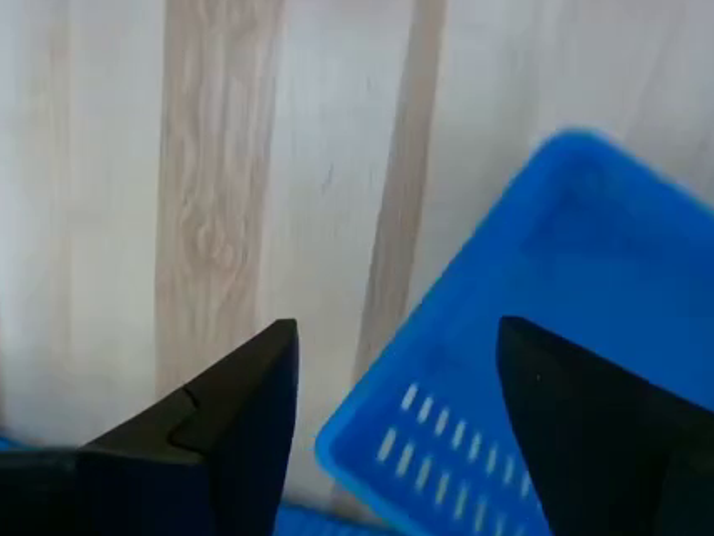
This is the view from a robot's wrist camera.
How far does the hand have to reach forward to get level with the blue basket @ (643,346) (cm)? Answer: 5.8
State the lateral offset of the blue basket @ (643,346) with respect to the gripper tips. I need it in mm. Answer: right: 86
